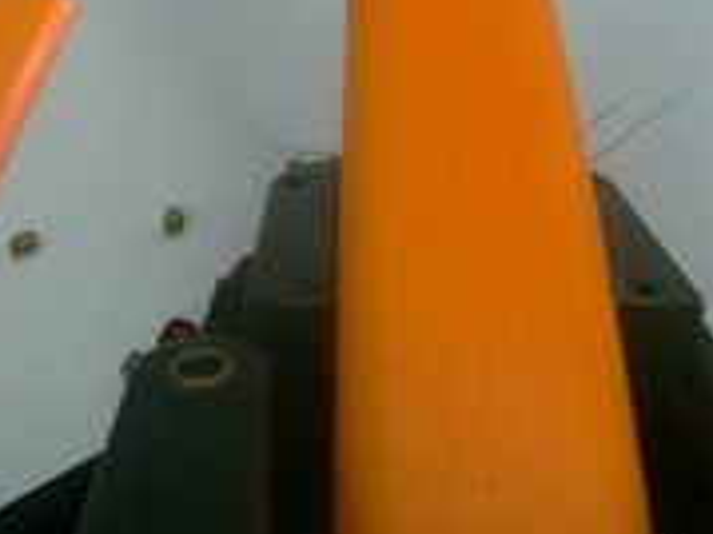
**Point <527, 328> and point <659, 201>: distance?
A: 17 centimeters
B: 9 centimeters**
B

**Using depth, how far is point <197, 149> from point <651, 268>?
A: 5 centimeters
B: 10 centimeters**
B

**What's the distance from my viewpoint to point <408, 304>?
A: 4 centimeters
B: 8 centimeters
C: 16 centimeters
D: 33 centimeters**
B

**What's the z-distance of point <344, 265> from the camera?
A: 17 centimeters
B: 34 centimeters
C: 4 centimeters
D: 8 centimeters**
D

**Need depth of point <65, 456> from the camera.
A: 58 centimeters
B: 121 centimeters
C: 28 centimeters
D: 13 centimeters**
D

